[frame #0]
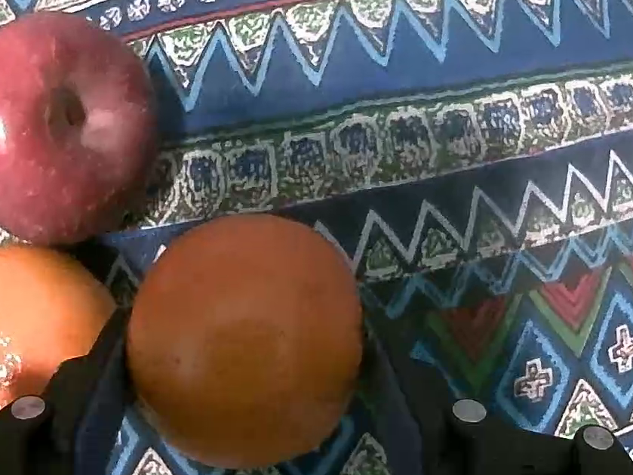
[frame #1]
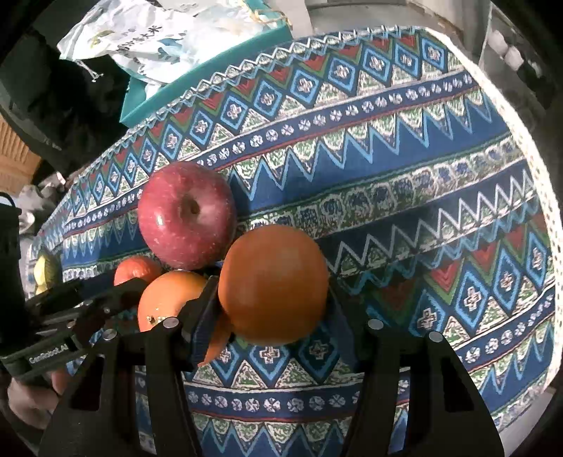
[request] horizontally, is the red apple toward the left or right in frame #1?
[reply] left
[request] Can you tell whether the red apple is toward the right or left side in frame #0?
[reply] left
